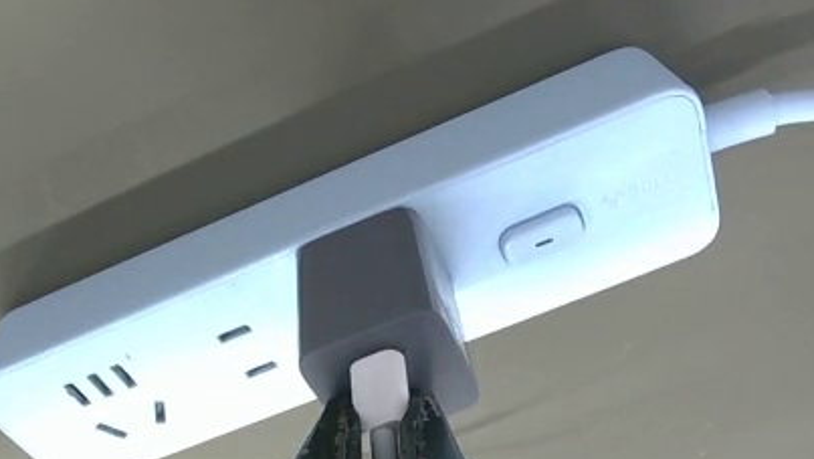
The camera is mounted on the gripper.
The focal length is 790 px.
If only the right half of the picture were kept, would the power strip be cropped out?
no

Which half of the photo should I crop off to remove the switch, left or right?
right

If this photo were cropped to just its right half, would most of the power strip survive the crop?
yes

